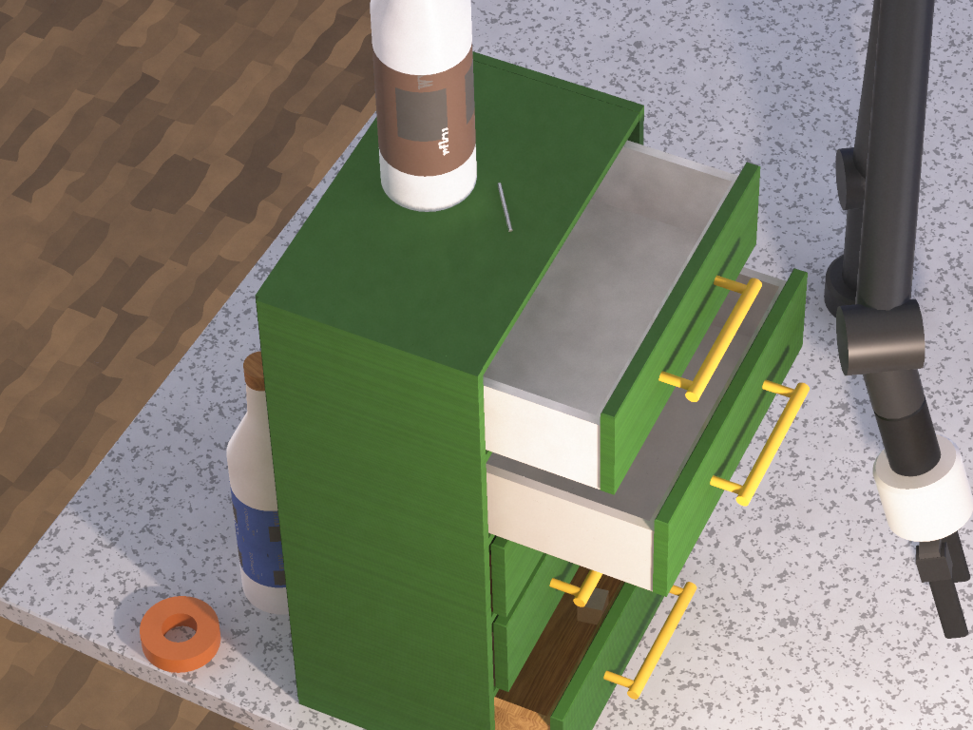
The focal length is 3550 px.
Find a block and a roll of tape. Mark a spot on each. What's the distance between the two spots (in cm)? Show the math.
Block: at (594, 606), depth ≈ 314.3 cm
Roll of tape: at (185, 650), depth ≈ 314.1 cm
Offset across the image ≈ 36.4 cm
Depth offset = 314.3 - 314.1 = 0.2 cm
Straight-line distance = √(offset across the image² + depth offset²) = √(36.4² + 0.2²) = 36.4 cm
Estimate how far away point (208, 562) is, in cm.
322.9
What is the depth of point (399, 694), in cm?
303.9
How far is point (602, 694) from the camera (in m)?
3.081
